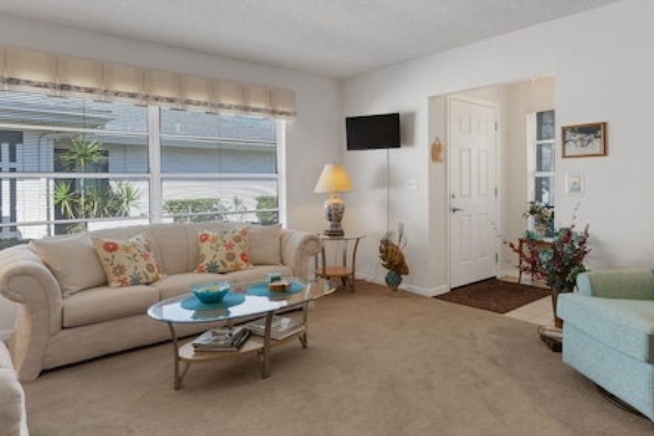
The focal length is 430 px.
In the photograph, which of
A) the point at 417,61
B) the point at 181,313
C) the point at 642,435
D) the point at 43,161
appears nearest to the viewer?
the point at 642,435

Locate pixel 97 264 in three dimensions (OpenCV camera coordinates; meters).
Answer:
(-1.78, 0.35, 3.53)

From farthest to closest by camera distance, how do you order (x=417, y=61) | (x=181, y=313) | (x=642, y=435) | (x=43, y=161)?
(x=417, y=61)
(x=43, y=161)
(x=181, y=313)
(x=642, y=435)

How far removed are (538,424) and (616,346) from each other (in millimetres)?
569

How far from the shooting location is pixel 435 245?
15.5 ft

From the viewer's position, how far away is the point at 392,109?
16.2 feet

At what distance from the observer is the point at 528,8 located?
3.20 meters

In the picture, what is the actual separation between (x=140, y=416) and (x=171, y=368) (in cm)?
59

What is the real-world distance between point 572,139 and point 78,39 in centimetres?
433

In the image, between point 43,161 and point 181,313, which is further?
point 43,161

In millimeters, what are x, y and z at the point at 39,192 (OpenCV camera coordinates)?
(-2443, -235, 3847)

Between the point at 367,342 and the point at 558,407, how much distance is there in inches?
54.7

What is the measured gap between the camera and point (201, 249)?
13.4 feet

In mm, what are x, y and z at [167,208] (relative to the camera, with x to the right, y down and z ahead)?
(-1604, -112, 4489)

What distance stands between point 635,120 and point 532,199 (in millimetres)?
2317

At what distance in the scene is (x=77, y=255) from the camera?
344cm

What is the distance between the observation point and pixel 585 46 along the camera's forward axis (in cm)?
326

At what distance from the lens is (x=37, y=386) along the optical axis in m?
2.86

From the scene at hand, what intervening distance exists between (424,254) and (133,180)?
306 cm

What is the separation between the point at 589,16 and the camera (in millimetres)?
3219

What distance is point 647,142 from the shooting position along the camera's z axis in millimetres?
2988

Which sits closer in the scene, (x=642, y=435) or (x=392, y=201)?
(x=642, y=435)

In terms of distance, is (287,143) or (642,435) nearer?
(642,435)
